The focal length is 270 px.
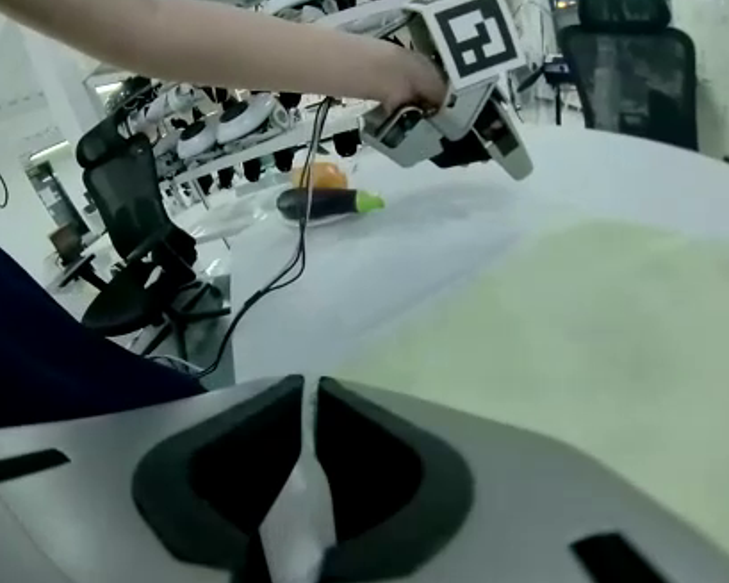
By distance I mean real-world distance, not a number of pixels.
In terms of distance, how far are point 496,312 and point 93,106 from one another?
6.530ft

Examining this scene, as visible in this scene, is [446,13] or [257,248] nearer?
[446,13]

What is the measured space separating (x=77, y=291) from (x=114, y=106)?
112.42 inches

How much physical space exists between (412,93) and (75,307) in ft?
11.57

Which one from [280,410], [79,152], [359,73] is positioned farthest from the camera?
[79,152]

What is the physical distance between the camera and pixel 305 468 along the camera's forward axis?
13.6 cm

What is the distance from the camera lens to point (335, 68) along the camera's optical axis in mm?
163

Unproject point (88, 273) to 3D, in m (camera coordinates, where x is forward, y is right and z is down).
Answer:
(0.830, -1.239, -0.032)

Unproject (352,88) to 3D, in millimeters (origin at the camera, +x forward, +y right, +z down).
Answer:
(179, -4, -161)

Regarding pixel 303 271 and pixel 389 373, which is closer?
pixel 389 373

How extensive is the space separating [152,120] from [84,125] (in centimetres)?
54.0

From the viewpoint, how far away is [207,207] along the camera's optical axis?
182.6 cm

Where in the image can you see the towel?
(630, 353)

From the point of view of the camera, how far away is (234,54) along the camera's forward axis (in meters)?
0.14

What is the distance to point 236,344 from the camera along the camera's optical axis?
21.0cm

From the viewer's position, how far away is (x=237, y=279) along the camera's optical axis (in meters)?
0.28

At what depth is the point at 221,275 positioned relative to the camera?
1585mm

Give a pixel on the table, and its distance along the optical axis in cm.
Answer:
(450,246), 24.3 cm

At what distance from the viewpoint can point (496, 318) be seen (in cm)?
17.9
